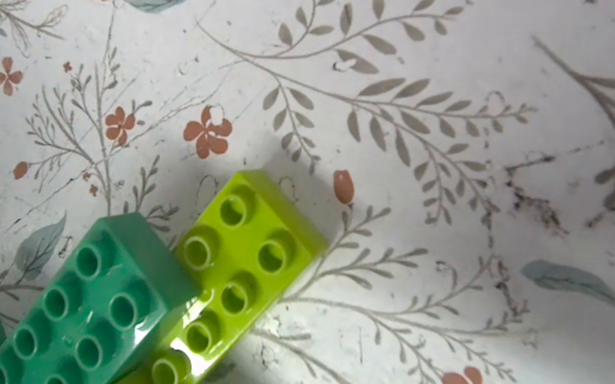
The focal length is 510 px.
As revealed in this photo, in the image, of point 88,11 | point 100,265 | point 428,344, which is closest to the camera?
point 100,265

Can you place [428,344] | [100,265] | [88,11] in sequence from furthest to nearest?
[88,11], [428,344], [100,265]

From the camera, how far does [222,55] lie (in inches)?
6.51

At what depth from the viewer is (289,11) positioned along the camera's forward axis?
0.520 ft

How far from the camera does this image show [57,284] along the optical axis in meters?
0.136

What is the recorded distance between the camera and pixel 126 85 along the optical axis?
0.176 meters

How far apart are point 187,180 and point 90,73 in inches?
2.19

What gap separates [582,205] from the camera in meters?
0.142

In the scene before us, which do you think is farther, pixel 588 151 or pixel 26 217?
pixel 26 217

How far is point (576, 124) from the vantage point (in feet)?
0.464

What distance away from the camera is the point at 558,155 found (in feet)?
0.468

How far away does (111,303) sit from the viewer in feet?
0.434

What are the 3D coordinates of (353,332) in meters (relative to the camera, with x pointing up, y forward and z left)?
(-0.039, 0.160, -0.012)

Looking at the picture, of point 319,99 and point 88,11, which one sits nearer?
point 319,99

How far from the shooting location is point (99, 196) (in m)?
0.181

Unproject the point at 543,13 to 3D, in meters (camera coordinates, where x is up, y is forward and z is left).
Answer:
(0.045, 0.141, -0.061)

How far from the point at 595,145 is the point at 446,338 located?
6.1 centimetres

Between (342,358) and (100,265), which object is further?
(342,358)

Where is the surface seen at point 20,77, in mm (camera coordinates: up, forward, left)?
(43, 188, 115)

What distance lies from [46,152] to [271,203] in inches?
4.09

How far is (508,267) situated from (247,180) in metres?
0.074

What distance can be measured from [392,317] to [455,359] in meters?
0.019
